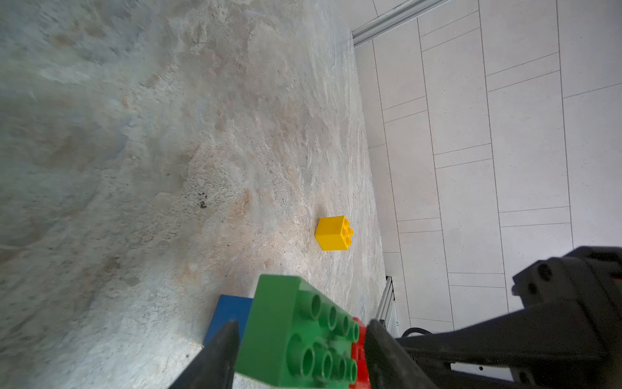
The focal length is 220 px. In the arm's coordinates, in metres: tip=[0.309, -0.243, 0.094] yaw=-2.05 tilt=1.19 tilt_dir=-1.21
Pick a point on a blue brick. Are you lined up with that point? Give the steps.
Blue brick: pixel (232, 309)
Spot straight below the gripper: (301, 327)
Offset right in the image ≈ 0.019 m, ignoring height (the point only appears left of the landing spot because of the viewpoint)
Offset up in the image ≈ 0.001 m
Image right, in the arm's axes = (cos(yaw), sin(yaw)) = (cos(-2.05), sin(-2.05)) = (-0.461, -0.887)
Image up, in the arm's axes = (-sin(yaw), cos(yaw)) = (0.887, -0.461)
Move = offset right * image right + offset up * image up = 0.019 * (-0.461, -0.887) + 0.001 * (0.887, -0.461) = (-0.008, -0.017) m
New position = tip + move = (0.309, -0.243) + (-0.008, -0.017) = (0.301, -0.260) m
Distance to move = sqrt((-0.008)^2 + (-0.017)^2) = 0.019 m
Lined up (within 0.02 m)? 0.019 < 0.02, so yes
